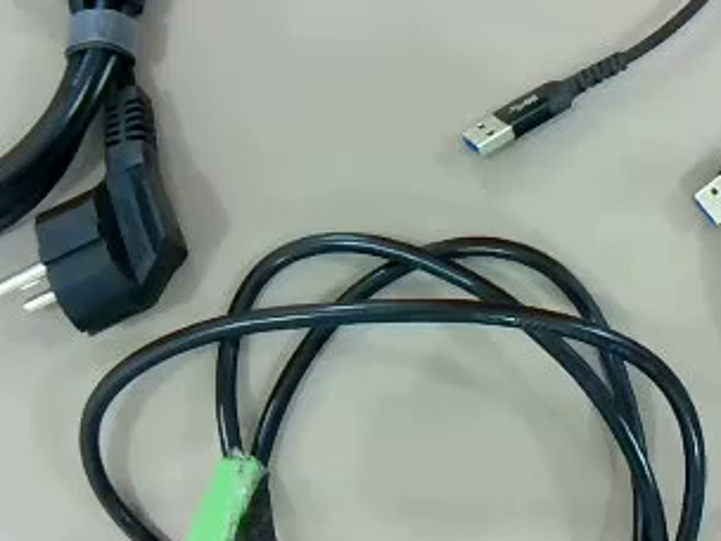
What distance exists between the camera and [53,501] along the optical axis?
0.248 metres

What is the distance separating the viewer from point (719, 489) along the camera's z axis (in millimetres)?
253

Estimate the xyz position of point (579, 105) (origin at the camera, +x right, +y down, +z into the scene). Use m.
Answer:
(0.069, -0.052, 0.264)

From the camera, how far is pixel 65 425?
25.1cm

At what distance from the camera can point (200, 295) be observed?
0.255m

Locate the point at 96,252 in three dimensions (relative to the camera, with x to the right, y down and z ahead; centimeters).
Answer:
(-7.1, -0.4, 22.4)

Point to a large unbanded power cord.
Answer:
(413, 468)

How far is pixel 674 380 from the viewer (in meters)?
0.238

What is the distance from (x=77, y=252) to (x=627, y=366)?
164 millimetres

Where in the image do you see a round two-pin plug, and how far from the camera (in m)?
[96,264], 0.224 m

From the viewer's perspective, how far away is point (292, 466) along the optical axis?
0.251 meters

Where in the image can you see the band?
(96, 41)

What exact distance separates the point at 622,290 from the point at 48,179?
0.584 ft

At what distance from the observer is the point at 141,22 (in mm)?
263

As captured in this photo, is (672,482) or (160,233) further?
(672,482)

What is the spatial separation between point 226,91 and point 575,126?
11.0 cm

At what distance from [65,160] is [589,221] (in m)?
0.160

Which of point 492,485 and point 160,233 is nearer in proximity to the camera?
point 160,233

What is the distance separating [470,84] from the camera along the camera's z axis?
26.4 cm
